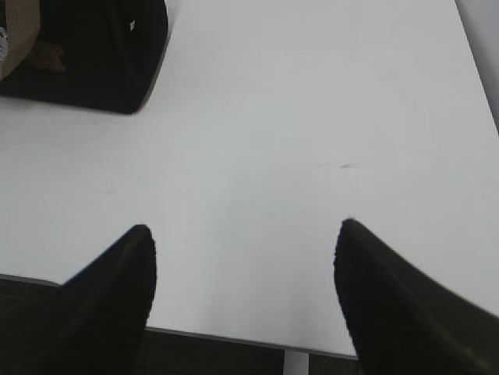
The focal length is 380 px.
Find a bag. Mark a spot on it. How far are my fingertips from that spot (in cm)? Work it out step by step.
Where the fingertips would meet: at (247, 253), depth ~ 12.1 cm
Bag: at (93, 55), depth ~ 36.8 cm
Ahead = object depth - fingertip depth = 36.8 - 12.1 = 24.7 cm
Right of the fingertips ~ -14.9 cm
Down from the fingertips ~ -13.7 cm
Distance = sqrt(ahead**2 + right**2 + down**2) = sqrt(24.7**2 + (-14.9)**2 + (-13.7)**2) = 31.9 cm
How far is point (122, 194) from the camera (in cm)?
36.8
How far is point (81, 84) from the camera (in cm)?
39.5
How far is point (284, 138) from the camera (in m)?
0.42
